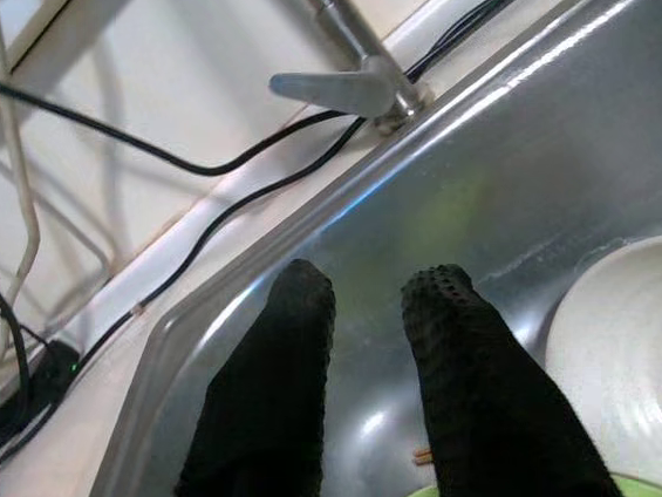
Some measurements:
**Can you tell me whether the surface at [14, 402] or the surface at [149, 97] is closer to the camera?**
the surface at [149, 97]

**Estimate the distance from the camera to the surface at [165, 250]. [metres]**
0.420 metres

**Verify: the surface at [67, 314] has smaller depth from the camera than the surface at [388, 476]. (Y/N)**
N

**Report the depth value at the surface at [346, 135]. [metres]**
0.352 metres

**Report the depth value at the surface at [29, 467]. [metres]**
0.376 metres

